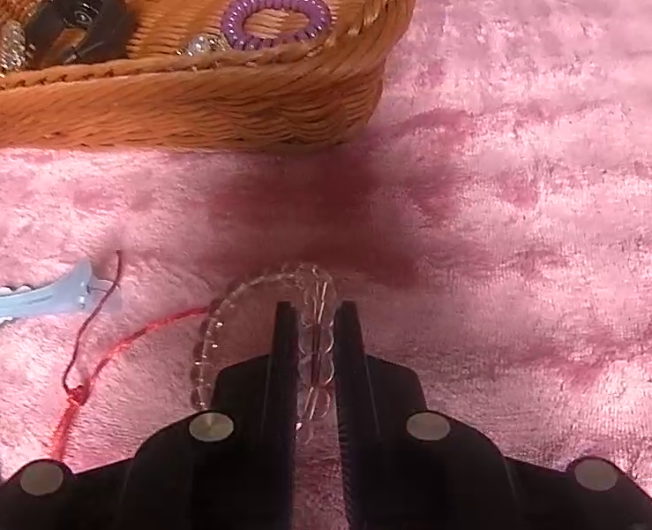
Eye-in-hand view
depth of the spot at 138,11 (m): 0.29
real distance the spot at 595,183 to the spot at 610,226 (m): 0.02
closest between the spot at 595,183 and the spot at 511,28: spot at 595,183
closer: the spot at 211,26 or the spot at 214,519: spot at 214,519
the spot at 194,349 depth (m): 0.16
3D distance between the spot at 194,349 and the spot at 214,519 (m): 0.10
true distance the spot at 511,28 to the spot at 211,26 (m): 0.15
the spot at 610,226 observed depth (m): 0.16
